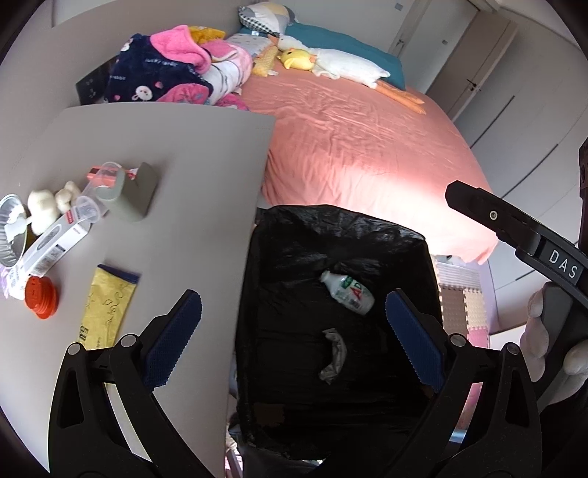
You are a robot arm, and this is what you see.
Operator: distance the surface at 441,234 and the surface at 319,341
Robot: The distance is about 0.923 meters.
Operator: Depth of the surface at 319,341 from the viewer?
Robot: Close to 0.455 meters.
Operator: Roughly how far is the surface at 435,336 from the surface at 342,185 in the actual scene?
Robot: Estimated: 0.803 meters.
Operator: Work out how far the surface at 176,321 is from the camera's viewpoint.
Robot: 0.079 meters from the camera.
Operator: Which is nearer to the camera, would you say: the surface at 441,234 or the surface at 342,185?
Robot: The surface at 342,185 is nearer.
